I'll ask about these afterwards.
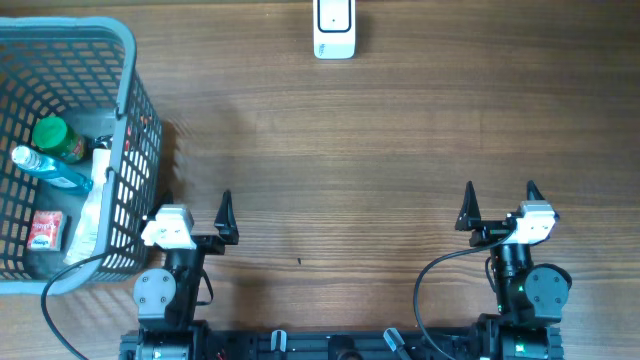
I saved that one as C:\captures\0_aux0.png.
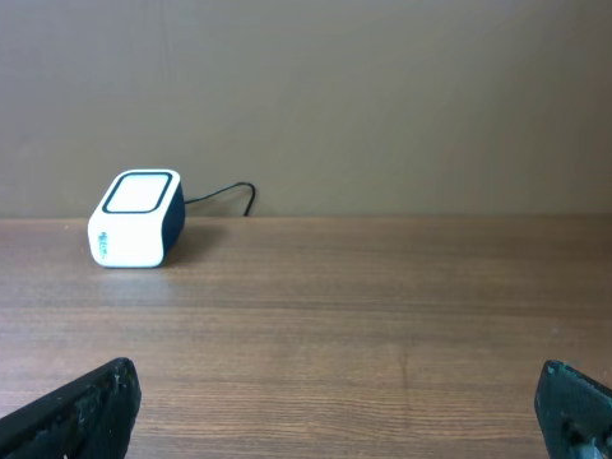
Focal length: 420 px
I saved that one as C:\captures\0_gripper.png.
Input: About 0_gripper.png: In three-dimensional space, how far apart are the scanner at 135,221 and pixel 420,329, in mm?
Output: 345
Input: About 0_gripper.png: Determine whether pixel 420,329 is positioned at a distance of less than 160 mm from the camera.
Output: nope
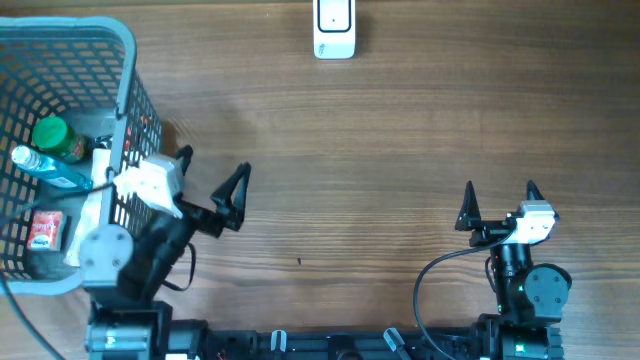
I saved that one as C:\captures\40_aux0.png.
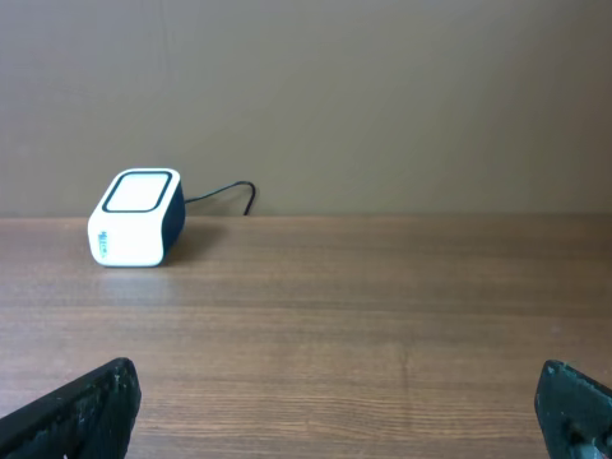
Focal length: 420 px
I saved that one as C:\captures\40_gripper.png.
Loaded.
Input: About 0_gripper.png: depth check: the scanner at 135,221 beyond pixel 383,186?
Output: nope
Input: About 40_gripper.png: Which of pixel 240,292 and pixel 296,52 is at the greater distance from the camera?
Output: pixel 296,52
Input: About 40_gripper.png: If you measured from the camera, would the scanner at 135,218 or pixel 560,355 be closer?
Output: pixel 560,355
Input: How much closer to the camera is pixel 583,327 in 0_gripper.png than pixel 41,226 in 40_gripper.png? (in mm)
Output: 267
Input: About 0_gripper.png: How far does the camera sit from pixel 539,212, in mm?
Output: 623
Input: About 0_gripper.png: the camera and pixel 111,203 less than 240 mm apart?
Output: nope
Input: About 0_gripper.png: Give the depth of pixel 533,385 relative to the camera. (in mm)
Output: 322
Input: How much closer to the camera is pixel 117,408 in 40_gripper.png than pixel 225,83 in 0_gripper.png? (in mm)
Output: 490
